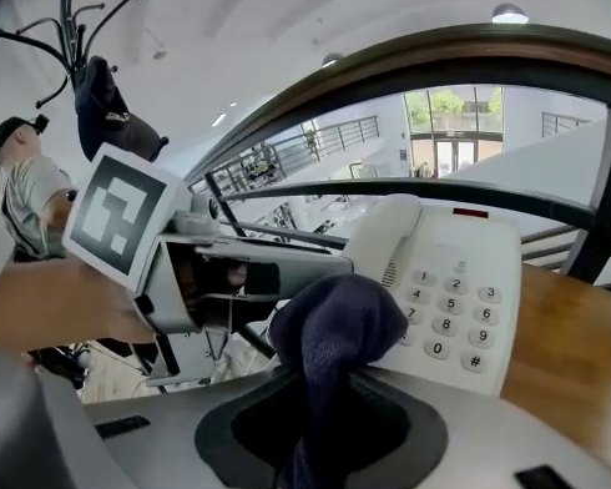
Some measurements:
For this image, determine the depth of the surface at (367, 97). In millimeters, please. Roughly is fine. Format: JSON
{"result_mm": 256}
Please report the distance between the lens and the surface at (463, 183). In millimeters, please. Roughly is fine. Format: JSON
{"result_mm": 246}
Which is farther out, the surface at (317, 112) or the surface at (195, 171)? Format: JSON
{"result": "surface at (195, 171)"}
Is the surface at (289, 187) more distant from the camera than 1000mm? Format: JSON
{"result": false}
